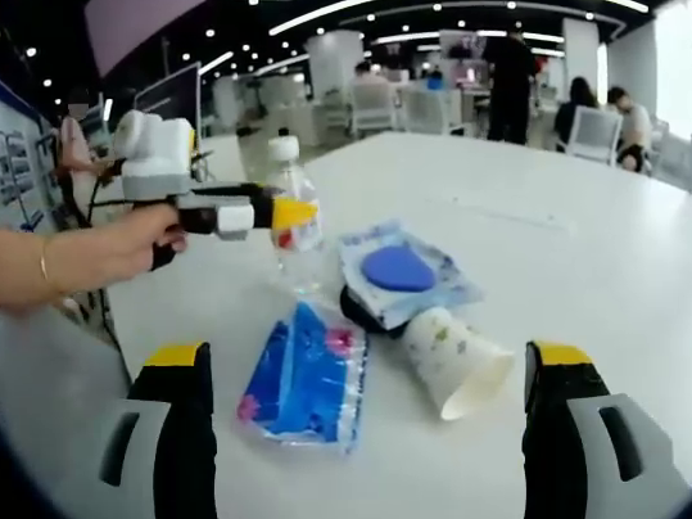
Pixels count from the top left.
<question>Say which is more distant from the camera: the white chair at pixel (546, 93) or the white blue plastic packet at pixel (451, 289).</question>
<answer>the white chair</answer>
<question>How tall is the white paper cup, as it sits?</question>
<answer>about 6.7 centimetres</answer>
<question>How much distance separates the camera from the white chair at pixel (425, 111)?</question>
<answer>about 231.0 centimetres</answer>
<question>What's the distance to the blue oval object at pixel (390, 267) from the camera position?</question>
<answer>about 31.4 centimetres</answer>
